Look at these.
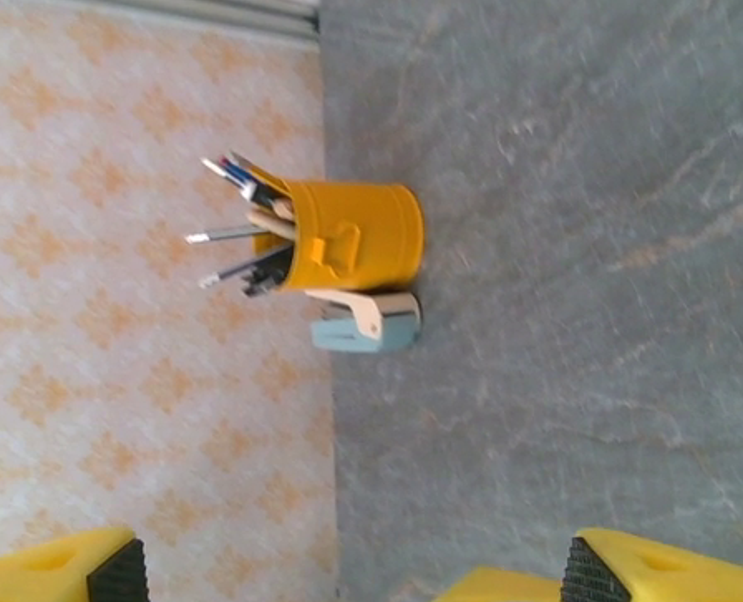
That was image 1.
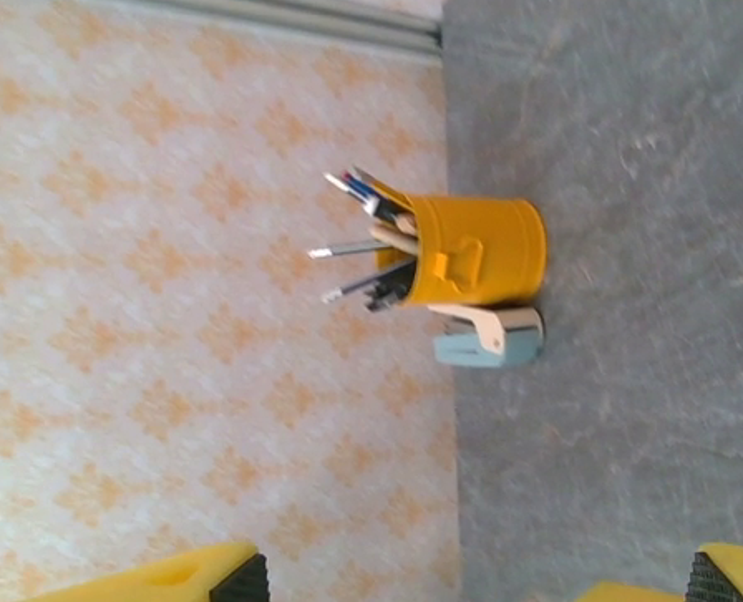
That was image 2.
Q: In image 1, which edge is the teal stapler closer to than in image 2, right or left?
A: Left.
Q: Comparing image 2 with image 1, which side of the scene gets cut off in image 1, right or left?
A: Left.
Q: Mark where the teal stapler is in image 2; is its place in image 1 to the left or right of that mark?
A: Left.
